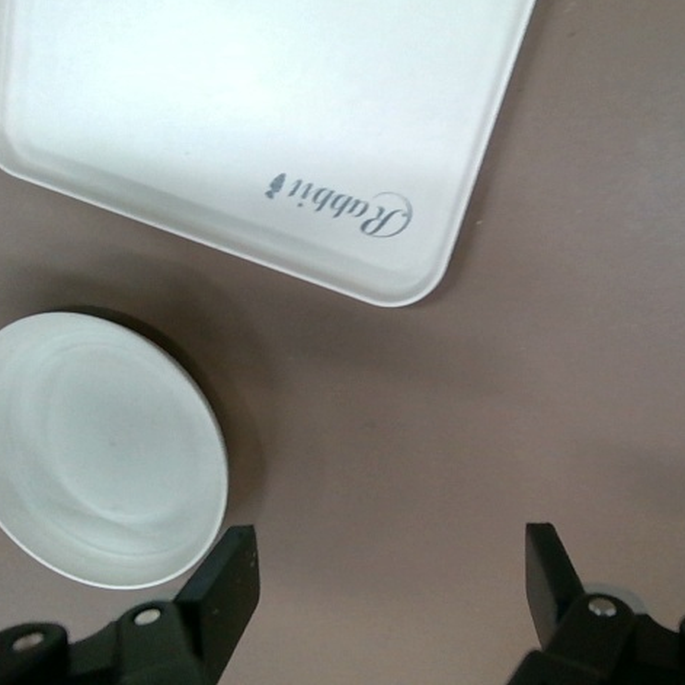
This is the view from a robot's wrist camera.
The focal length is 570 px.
Q: Compute the distance between the fingertips and the plate located at <92, 445>. Report lengths in cm. Use a full sentence.
A: The gap between the jaw tips and the plate located at <92, 445> is about 32.4cm.
